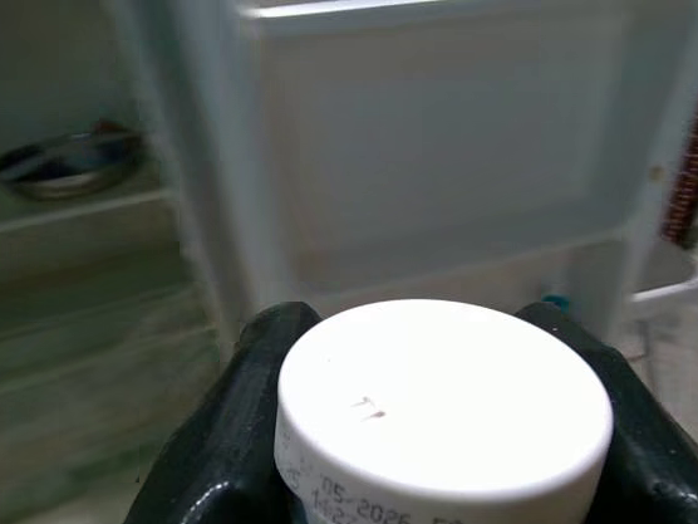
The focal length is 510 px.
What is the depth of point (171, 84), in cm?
33.7
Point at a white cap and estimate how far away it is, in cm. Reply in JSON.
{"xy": [446, 430], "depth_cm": 5.7}
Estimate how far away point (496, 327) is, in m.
0.071
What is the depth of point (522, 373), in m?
0.064
